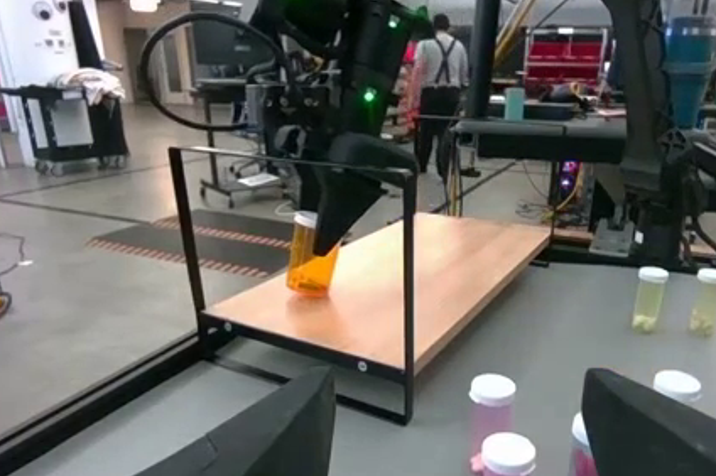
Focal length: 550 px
[INFO] forward gap from the jaw tips along the gripper's pointing direction to the orange medicine bottle @ column 311, row 257: 37.1cm
[INFO] the orange medicine bottle @ column 311, row 257 L/R of the fingertips: left
